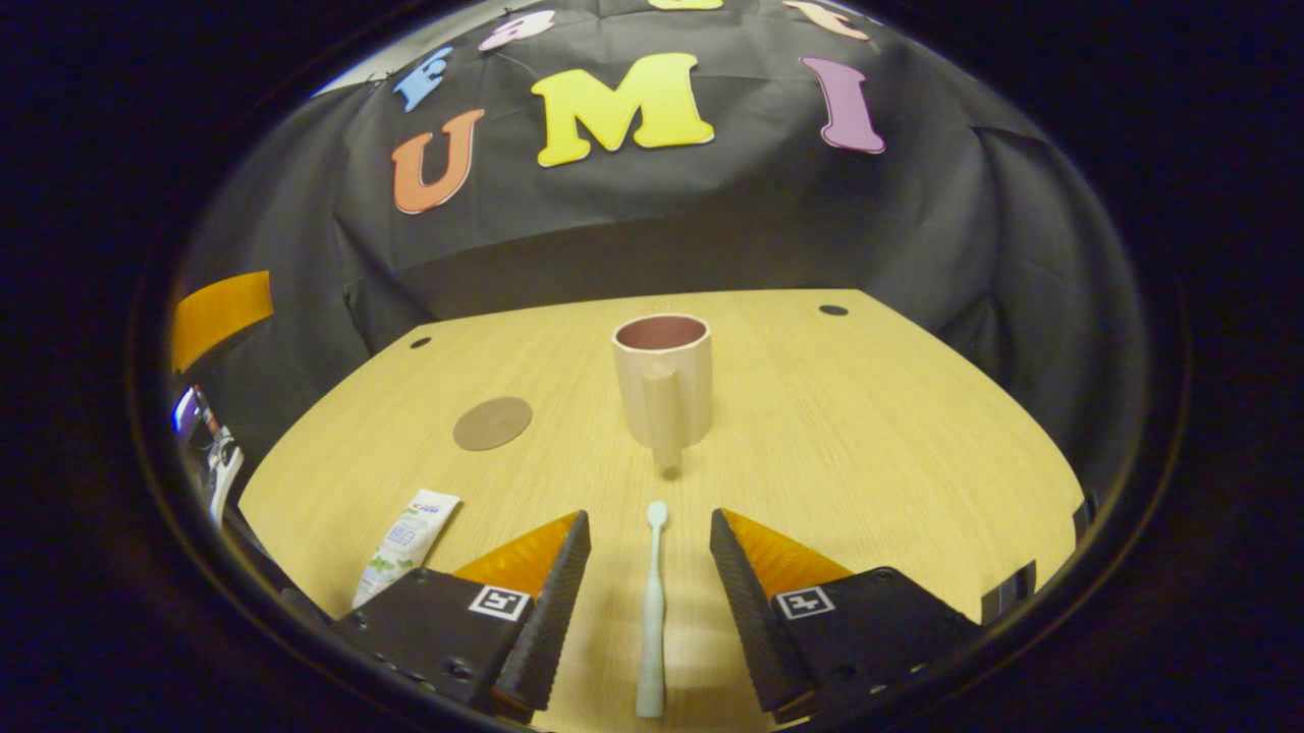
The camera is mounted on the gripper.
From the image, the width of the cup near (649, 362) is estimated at 6.6 cm.
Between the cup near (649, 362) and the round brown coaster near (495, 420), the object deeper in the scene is the round brown coaster.
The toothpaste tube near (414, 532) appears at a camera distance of 16.3 cm.
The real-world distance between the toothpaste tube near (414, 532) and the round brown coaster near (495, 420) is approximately 16.8 cm.
